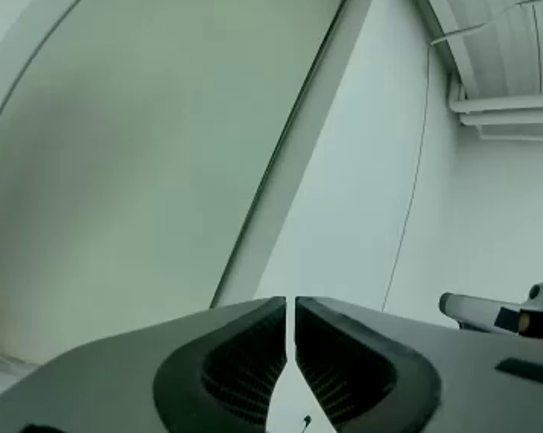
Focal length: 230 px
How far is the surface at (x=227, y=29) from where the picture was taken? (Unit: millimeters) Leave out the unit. 613
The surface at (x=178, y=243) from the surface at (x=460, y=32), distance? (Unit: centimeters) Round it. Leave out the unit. 184
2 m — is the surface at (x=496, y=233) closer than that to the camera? Yes
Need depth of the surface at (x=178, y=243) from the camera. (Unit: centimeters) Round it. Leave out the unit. 67
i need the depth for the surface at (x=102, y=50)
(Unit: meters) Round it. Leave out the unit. 0.44
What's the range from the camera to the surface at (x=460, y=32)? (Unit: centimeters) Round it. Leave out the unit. 86
